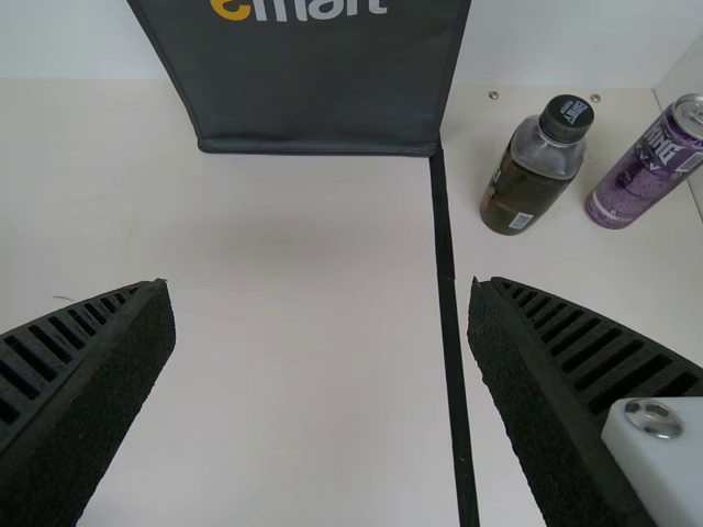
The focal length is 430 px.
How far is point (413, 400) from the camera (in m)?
0.417
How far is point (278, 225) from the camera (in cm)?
49.8
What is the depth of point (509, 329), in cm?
9.0
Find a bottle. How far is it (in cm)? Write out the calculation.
Position in the image: (543, 158)
Endpoints: (507, 149), (571, 181)
Apparent size = sqrt((571 - 507)^2 + (181 - 149)^2) = 72 px
True size ≈ 6.5 cm
Distance = focal length * true size / apparent size = 430 * 6.5 / 72 = 38.8 cm
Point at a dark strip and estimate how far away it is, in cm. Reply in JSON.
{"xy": [467, 499], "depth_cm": 38.2}
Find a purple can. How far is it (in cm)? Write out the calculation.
Position in the image: (665, 156)
Endpoints: (634, 145), (676, 184)
Apparent size = sqrt((676 - 634)^2 + (184 - 145)^2) = 57 px
True size ≈ 5.5 cm
Distance = focal length * true size / apparent size = 430 * 5.5 / 57 = 41.5 cm
